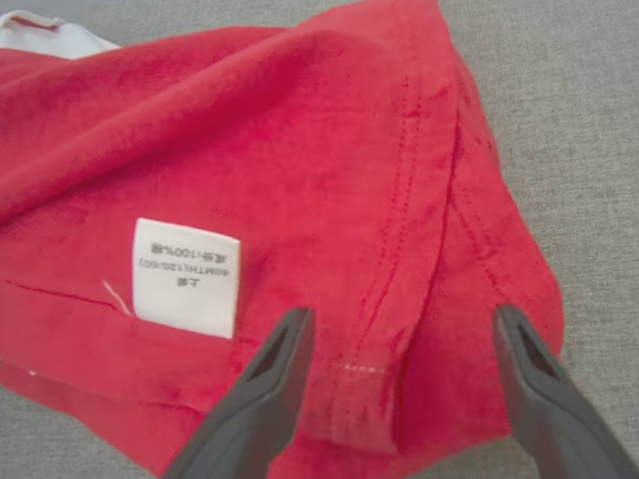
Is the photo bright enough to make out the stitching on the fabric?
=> Yes, the lighting is bright and even enough to see the stitching.
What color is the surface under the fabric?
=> Gray
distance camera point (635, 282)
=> 12.3 centimetres
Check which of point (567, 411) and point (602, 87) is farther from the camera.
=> point (602, 87)
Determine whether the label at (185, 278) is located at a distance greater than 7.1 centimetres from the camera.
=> yes
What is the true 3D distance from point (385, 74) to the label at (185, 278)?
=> 9.6 centimetres
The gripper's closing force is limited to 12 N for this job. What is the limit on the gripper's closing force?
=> The closing force is limited to 12 N.
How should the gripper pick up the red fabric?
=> Pinch a fold gently and lift slowly.
